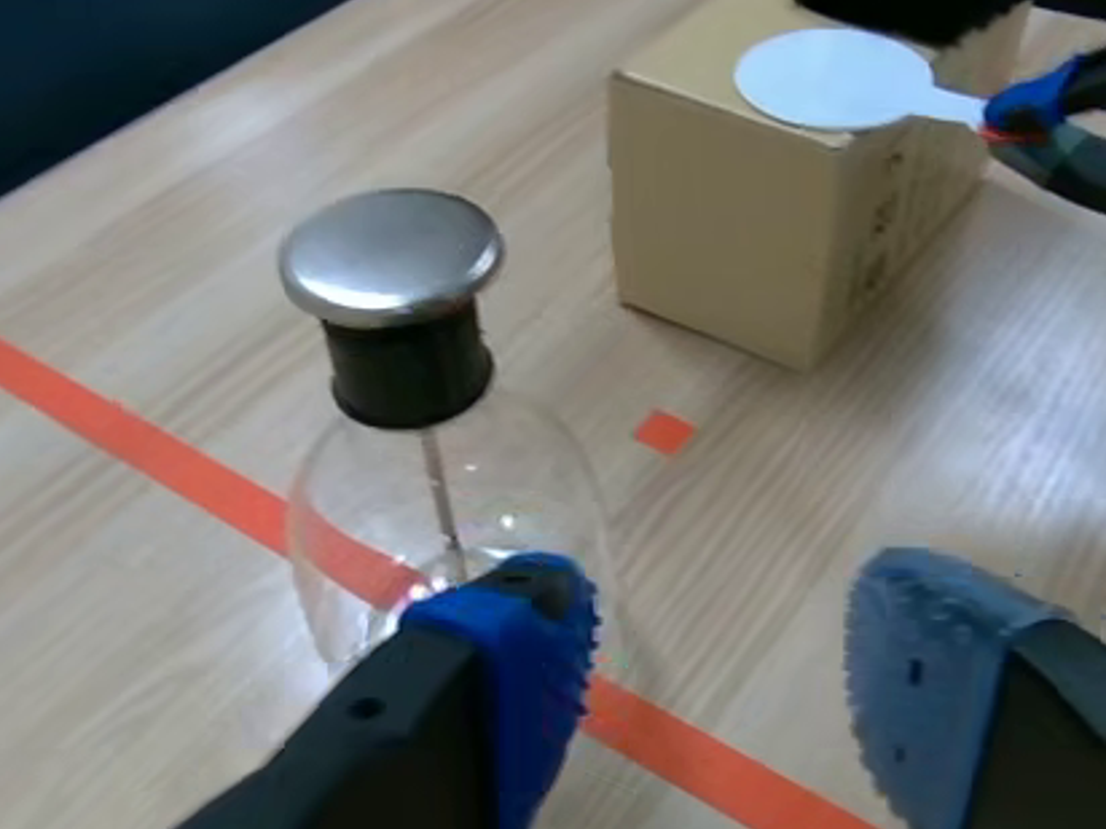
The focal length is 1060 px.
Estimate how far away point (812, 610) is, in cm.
35.5
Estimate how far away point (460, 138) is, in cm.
55.6
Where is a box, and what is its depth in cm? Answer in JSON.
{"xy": [763, 232], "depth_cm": 39.5}
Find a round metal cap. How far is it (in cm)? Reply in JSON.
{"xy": [387, 258], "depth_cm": 23.2}
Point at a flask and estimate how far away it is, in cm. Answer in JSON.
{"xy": [441, 473], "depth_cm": 26.1}
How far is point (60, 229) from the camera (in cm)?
51.5
